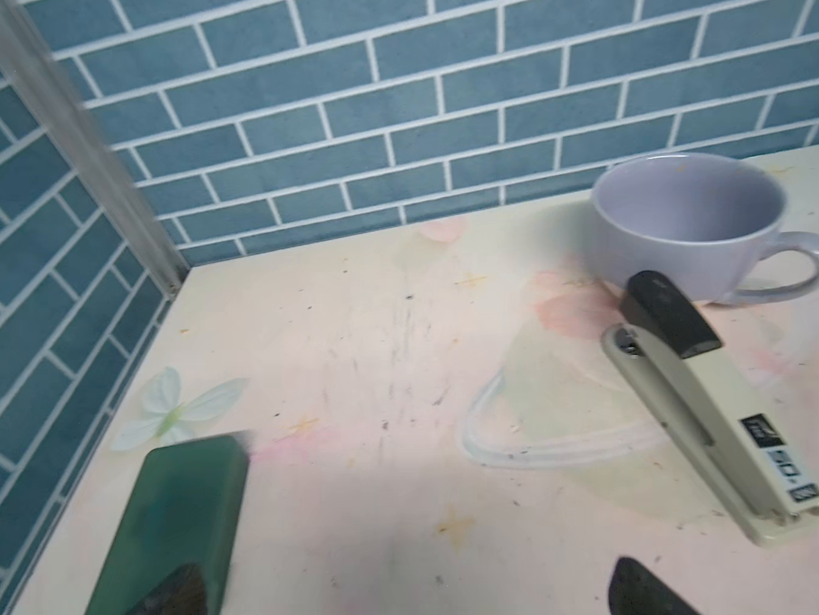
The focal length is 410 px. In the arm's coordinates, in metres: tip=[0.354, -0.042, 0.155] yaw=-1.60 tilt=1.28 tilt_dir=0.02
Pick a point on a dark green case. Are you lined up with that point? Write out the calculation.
Dark green case: pixel (188, 498)
Spot straight below the gripper: below the image
Gap right in the image ≈ -0.166 m
Gap up in the image ≈ 0.092 m
Image right, in the arm's axes = (cos(yaw), sin(yaw)) = (cos(-1.60), sin(-1.60)) = (-0.029, -1.000)
Image up, in the arm's axes = (-sin(yaw), cos(yaw)) = (1.000, -0.029)
Move = gap right × image right + gap up × image up = -0.166 × (-0.029, -1.000) + 0.092 × (1.000, -0.029) = (0.097, 0.163) m
Target = tip + move = (0.354, -0.042) + (0.097, 0.163) = (0.451, 0.121) m
Distance to move = √(0.097² + 0.163²) = 0.190 m
Lined up (within 0.02 m)? 0.190 ≥ 0.02, so no
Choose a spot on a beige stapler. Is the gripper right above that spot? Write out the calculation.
Beige stapler: pixel (720, 416)
Spot straight below the gripper: below the image
Gap right in the image ≈ 0.154 m
Gap up in the image ≈ 0.094 m
Image right, in the arm's axes = (cos(yaw), sin(yaw)) = (cos(-1.60), sin(-1.60)) = (-0.029, -1.000)
Image up, in the arm's axes = (-sin(yaw), cos(yaw)) = (1.000, -0.029)
Move = gap right × image right + gap up × image up = 0.154 × (-0.029, -1.000) + 0.094 × (1.000, -0.029) = (0.090, -0.157) m
Target = tip + move = (0.354, -0.042) + (0.090, -0.157) = (0.444, -0.199) m
Distance to move = √(0.090² + (-0.157)²) = 0.181 m
Lined up (within 0.02 m)? 0.181 ≥ 0.02, so no
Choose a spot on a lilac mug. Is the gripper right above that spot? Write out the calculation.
Lilac mug: pixel (689, 227)
Spot straight below the gripper: below the image
Gap right in the image ≈ 0.221 m
Gap up in the image ≈ 0.263 m
Image right, in the arm's axes = (cos(yaw), sin(yaw)) = (cos(-1.60), sin(-1.60)) = (-0.029, -1.000)
Image up, in the arm's axes = (-sin(yaw), cos(yaw)) = (1.000, -0.029)
Move = gap right × image right + gap up × image up = 0.221 × (-0.029, -1.000) + 0.263 × (1.000, -0.029) = (0.257, -0.229) m
Target = tip + move = (0.354, -0.042) + (0.257, -0.229) = (0.611, -0.271) m
Distance to move = √(0.257² + (-0.229)²) = 0.344 m
Lined up (within 0.02 m)? 0.344 ≥ 0.02, so no
